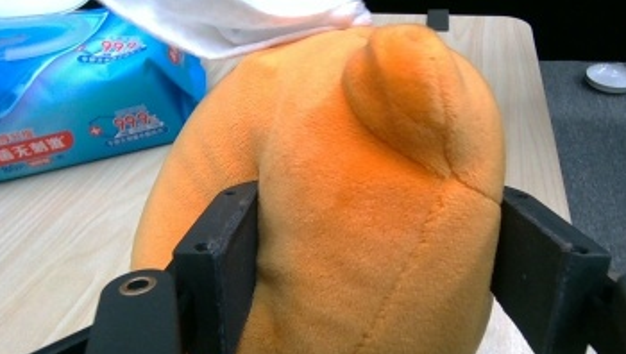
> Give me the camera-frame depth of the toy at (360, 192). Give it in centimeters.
Looks like 7.6 centimeters.
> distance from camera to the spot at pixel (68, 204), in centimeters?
Its depth is about 24.4 centimeters.
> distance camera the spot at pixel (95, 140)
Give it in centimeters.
I'd say 25.7 centimeters.
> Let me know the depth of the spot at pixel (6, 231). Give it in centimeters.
Depth: 23.4 centimeters.
